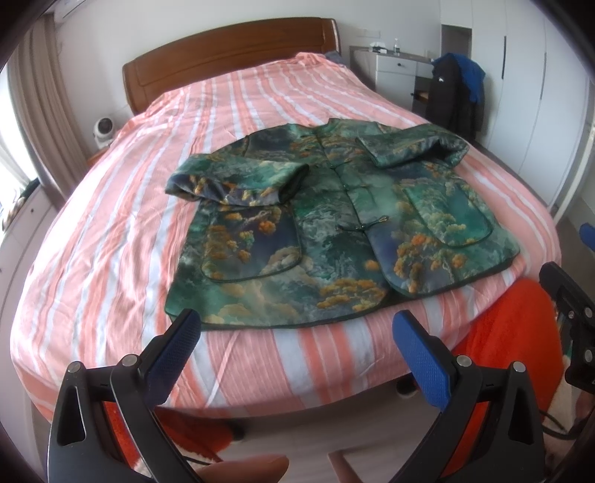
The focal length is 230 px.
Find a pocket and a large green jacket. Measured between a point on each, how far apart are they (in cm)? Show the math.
Pocket: at (253, 242), depth ≈ 31.3 cm
Large green jacket: at (337, 220), depth ≈ 32.6 cm
Difference in the image plane ≈ 12.3 cm
Depth difference = 32.6 - 31.3 = 1.3 cm
Distance = √(difference in the image plane² + depth difference²) = √(12.3² + 1.3²) = 12.4 cm
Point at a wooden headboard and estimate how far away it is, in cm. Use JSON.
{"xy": [197, 66], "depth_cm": 126.7}
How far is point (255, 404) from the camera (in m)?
0.232
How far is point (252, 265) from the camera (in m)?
0.286
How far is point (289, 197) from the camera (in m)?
0.373
